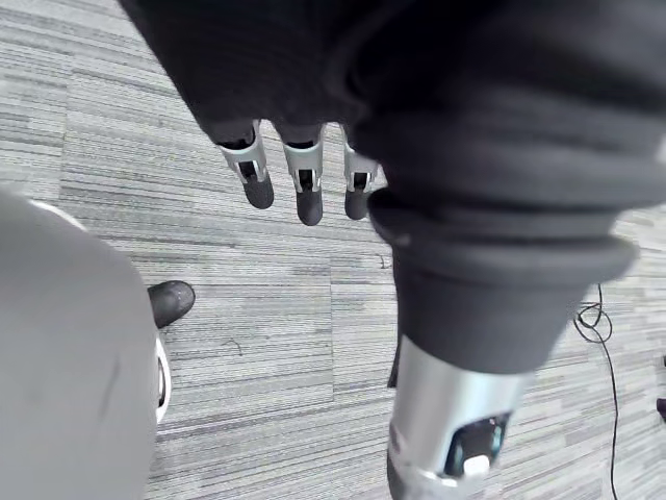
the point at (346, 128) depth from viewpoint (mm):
83
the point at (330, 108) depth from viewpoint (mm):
76
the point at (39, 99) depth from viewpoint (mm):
487
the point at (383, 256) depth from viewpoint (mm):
721
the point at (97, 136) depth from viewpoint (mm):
513
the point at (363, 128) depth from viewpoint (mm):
65
